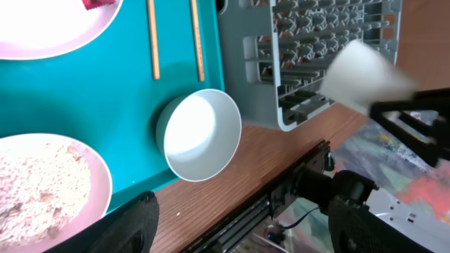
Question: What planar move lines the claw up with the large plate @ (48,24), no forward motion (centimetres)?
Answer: left: 17.7 cm; up: 4.9 cm

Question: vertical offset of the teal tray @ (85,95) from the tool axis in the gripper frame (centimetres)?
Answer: down: 2.1 cm

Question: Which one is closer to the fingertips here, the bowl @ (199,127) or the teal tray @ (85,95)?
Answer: the teal tray

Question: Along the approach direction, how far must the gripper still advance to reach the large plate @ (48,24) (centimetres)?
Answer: 16.4 cm

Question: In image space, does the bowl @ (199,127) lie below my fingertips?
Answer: no

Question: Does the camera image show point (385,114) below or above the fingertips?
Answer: above

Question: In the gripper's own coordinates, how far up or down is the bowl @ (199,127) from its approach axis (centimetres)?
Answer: down: 10.0 cm

